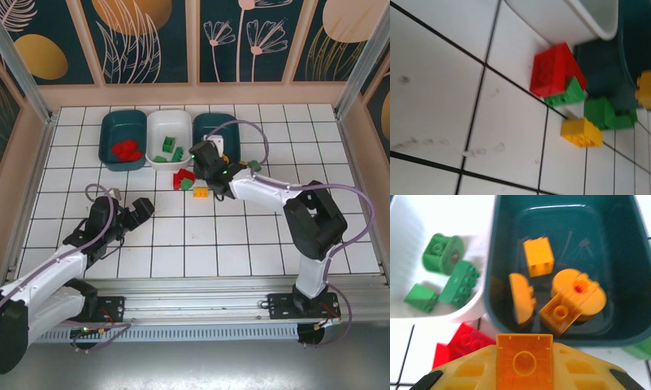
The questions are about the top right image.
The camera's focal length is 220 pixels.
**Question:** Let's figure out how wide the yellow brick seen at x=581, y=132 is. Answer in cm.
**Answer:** 5.6 centimetres

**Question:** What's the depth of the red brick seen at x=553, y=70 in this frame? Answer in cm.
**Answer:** 22.7 centimetres

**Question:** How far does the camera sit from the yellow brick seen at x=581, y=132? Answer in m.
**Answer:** 0.255 metres

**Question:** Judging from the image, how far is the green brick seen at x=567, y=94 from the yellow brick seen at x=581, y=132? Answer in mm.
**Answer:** 50 millimetres

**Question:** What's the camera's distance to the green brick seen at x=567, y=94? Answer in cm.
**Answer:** 23.8 centimetres

